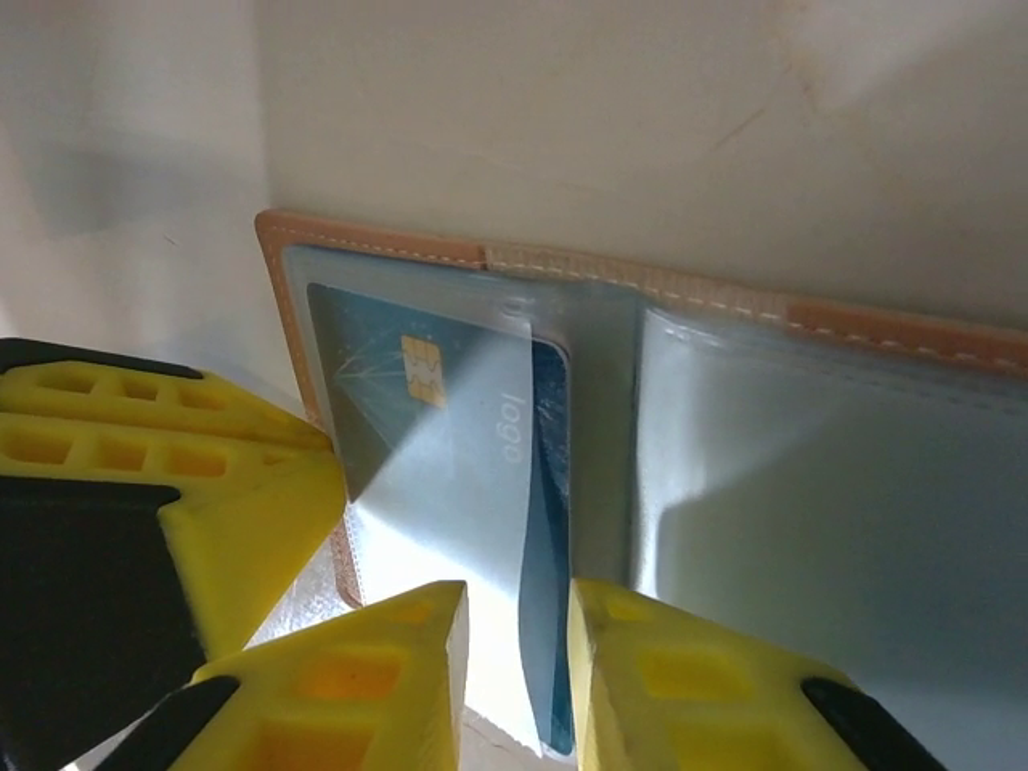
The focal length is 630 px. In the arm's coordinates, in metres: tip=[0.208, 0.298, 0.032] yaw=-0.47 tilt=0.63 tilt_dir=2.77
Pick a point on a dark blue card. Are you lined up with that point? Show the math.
Dark blue card: at (546, 530)
Where the gripper would land if lowered vertically: (551, 576)
Offset right in the image ≈ -0.001 m
Offset up in the image ≈ 0.009 m
Image right, in the arm's axes = (cos(yaw), sin(yaw)) = (cos(-0.47), sin(-0.47)) = (0.892, -0.453)
Image up, in the arm's axes = (-sin(yaw), cos(yaw)) = (0.453, 0.892)
Move = offset right · image right + offset up · image up = -0.001 · (0.892, -0.453) + 0.009 · (0.453, 0.892) = (0.003, 0.008) m
New position = tip + move = (0.208, 0.298) + (0.003, 0.008) = (0.211, 0.306) m
Length of the move = √(0.003² + 0.008²) = 0.009 m
Lined up (within 0.02 m)? 0.009 < 0.02, so yes
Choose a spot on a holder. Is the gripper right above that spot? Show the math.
Holder: at (386, 249)
Where the gripper would land if lowered vertically: (551, 576)
Offset right in the image ≈ -0.041 m
Offset up in the image ≈ 0.043 m
Image right, in the arm's axes = (cos(yaw), sin(yaw)) = (cos(-0.47), sin(-0.47)) = (0.892, -0.453)
Image up, in the arm's axes = (-sin(yaw), cos(yaw)) = (0.453, 0.892)
Move = offset right · image right + offset up · image up = -0.041 · (0.892, -0.453) + 0.043 · (0.453, 0.892) = (-0.017, 0.057) m
New position = tip + move = (0.208, 0.298) + (-0.017, 0.057) = (0.191, 0.355) m
Length of the move = √((-0.017)² + 0.057²) = 0.059 m
Lined up (within 0.02 m)? 0.059 ≥ 0.02, so no
